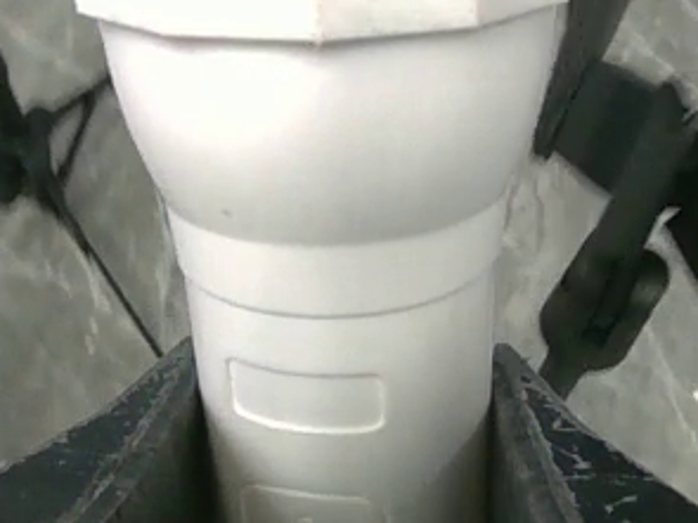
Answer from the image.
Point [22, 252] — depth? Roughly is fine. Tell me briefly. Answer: Close to 21 in.
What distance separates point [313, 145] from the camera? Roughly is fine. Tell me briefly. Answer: I'd say 3 in.
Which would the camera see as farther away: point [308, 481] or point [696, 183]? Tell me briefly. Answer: point [696, 183]
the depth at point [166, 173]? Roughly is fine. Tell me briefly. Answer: About 4 in from the camera.
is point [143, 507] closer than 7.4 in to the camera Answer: yes
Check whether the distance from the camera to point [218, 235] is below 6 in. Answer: yes
